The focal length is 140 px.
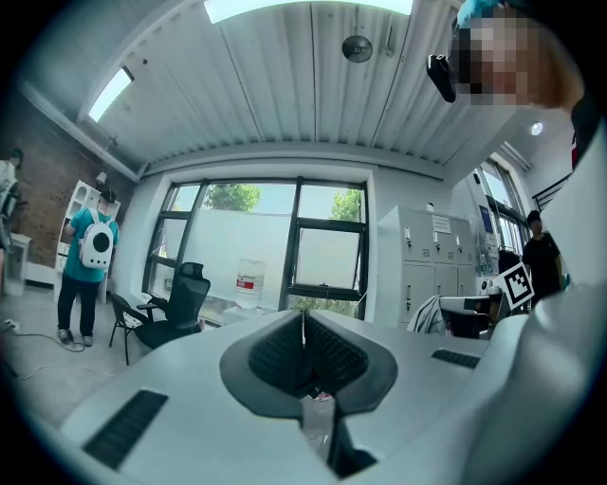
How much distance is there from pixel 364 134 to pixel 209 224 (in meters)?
2.677

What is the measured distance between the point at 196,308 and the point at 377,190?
254.9 cm

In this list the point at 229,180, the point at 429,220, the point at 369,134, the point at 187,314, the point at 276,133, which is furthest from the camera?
the point at 229,180

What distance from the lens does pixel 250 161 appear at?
1891 millimetres

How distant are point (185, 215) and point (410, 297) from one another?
3335 mm

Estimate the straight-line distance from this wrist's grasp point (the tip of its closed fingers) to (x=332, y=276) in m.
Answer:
1.846

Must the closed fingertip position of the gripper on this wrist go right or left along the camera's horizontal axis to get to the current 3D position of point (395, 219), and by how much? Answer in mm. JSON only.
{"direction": "right", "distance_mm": 790}

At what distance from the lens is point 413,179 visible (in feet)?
5.473

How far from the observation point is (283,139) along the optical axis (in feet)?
5.864

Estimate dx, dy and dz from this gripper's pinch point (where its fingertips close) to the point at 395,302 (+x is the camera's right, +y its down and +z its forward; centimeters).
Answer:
(71.0, 42.9, 85.9)

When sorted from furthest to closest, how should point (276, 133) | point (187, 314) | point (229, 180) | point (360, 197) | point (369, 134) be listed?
point (229, 180)
point (360, 197)
point (276, 133)
point (369, 134)
point (187, 314)

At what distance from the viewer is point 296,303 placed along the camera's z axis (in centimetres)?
175.4

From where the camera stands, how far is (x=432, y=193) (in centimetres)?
160.3

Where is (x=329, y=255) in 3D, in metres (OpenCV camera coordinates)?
(0.350, 0.187, 1.915)

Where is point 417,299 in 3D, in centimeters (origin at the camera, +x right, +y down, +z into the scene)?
(88.7, 45.5, 89.9)

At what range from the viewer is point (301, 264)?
6.290 feet

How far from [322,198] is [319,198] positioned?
56mm

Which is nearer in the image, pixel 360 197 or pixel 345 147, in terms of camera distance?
pixel 345 147

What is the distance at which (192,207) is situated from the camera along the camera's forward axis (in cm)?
211.6

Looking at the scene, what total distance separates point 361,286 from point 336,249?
587 millimetres

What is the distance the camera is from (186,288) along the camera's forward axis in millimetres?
1345

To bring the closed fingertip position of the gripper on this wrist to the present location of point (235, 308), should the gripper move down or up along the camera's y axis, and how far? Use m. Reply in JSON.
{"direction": "down", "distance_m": 0.577}

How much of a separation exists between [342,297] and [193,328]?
1626 mm

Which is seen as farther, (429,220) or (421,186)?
(421,186)

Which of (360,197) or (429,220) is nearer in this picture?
(429,220)

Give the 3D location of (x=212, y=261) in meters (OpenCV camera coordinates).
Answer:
(-1.385, 0.312, 1.970)

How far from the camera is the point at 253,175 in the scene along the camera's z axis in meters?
2.151
